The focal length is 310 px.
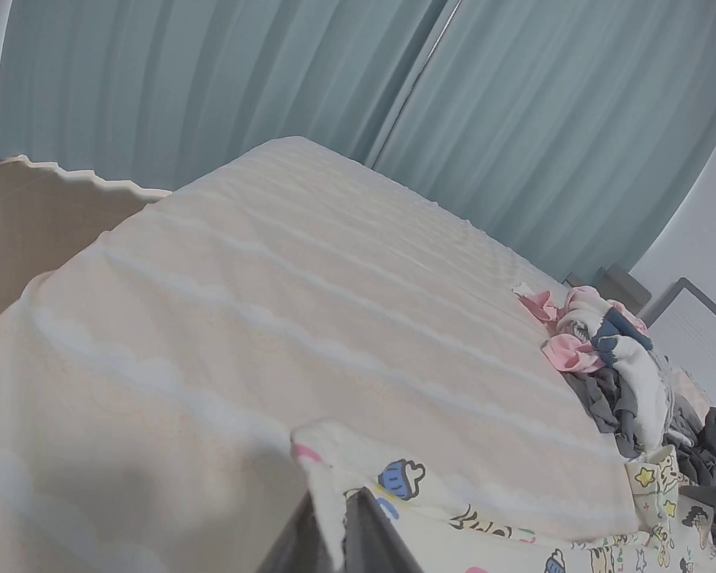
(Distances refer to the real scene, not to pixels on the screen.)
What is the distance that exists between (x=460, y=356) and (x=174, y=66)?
1.302 meters

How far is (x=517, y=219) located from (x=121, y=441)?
60.61 inches

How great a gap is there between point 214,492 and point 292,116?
3.900 ft

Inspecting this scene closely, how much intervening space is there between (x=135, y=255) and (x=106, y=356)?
0.097 meters

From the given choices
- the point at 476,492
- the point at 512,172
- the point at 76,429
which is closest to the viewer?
the point at 76,429

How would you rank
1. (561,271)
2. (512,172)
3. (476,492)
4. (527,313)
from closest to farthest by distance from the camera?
1. (476,492)
2. (527,313)
3. (512,172)
4. (561,271)

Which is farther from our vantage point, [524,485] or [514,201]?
[514,201]

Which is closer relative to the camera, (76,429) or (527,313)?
(76,429)

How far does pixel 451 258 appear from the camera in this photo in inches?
21.26

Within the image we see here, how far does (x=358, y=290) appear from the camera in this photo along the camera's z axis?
0.287 m

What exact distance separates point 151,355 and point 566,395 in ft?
1.378

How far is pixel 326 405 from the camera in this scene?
162mm

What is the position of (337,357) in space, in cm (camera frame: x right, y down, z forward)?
(-1.4, 4.7, 19.9)

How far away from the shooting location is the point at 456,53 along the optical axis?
941mm

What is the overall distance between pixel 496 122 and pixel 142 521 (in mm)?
1399

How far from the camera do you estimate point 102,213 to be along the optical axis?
896 mm

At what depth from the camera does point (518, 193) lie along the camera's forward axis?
1262 millimetres

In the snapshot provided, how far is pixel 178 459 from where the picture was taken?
0.334ft

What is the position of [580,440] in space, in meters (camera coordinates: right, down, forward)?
(0.237, 0.152, 0.255)

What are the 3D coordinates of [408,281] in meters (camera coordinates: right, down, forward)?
(0.060, -0.007, 0.361)

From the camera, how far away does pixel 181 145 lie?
3.456ft

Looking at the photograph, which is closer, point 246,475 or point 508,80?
point 246,475

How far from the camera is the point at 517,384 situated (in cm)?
28.4
